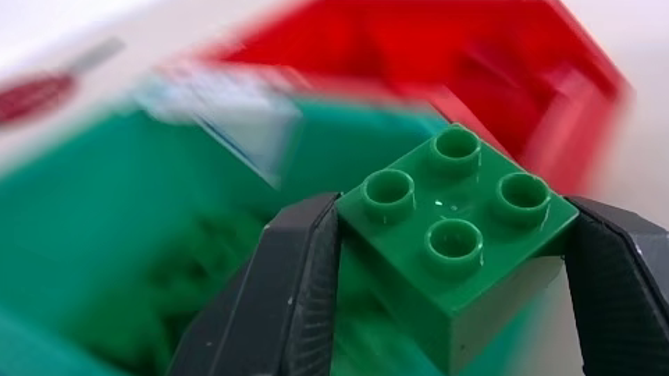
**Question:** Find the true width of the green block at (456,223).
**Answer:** 3.5 cm

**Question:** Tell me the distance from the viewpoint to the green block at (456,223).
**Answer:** 9.0 cm

